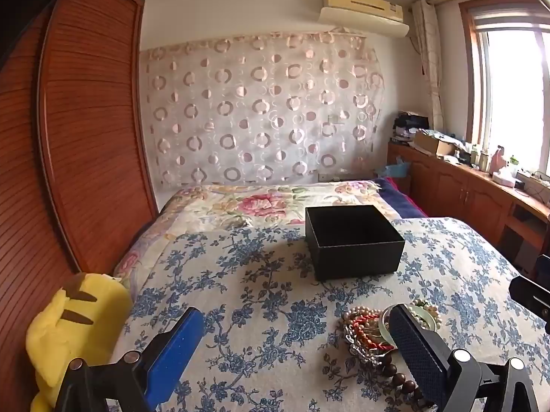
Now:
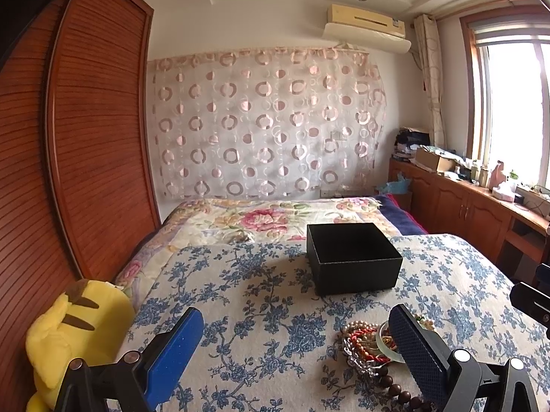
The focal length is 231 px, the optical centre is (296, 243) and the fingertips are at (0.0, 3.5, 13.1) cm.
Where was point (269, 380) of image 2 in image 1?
[268, 370]
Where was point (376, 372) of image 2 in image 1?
[379, 361]
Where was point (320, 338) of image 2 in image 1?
[320, 325]
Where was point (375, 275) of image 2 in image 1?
[376, 258]
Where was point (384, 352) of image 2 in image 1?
[388, 339]
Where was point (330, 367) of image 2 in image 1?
[332, 355]
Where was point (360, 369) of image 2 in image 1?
[363, 358]
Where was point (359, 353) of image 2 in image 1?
[361, 341]
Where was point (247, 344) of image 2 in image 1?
[245, 333]
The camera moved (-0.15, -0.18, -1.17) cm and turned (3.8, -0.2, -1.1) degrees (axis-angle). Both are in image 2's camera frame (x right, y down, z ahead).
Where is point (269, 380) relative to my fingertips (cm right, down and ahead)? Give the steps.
Match in image 1: (268, 370)
Lens distortion: too large to triangulate
Estimated depth ≈ 20.8 cm
Right of the camera ≈ -2.8 cm
Down from the camera ≈ 14.3 cm
Offset = (right, down, depth) - fingertips = (-2.8, 14.3, 20.8) - (0.0, 3.5, 13.1) = (-2.8, 10.8, 7.7) cm
Would the fingertips close on that exact spot? no
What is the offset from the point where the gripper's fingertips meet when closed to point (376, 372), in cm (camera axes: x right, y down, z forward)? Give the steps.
Match in image 1: (379, 361)
Lens distortion: too large to triangulate
Estimated depth ≈ 20.5 cm
Right of the camera ≈ 8.5 cm
Down from the camera ≈ 13.7 cm
Offset = (right, down, depth) - fingertips = (8.5, 13.7, 20.5) - (0.0, 3.5, 13.1) = (8.5, 10.2, 7.4) cm
Would the fingertips close on that exact spot? no
